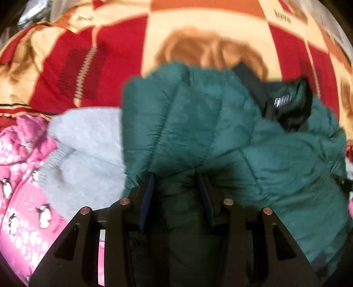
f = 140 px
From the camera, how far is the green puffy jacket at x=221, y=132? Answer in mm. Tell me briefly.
In this image, the depth of the green puffy jacket at x=221, y=132 is roughly 126 mm.

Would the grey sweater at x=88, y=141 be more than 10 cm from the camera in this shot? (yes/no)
yes

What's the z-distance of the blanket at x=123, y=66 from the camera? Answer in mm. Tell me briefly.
In camera coordinates, the blanket at x=123, y=66 has a depth of 210 mm.

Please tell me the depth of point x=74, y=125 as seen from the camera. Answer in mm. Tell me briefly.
Along the camera's viewing axis, point x=74, y=125 is 166 mm out.

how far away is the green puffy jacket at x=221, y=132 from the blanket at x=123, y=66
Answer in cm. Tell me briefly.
The blanket at x=123, y=66 and the green puffy jacket at x=221, y=132 are 21.1 cm apart.

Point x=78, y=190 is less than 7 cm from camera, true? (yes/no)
no

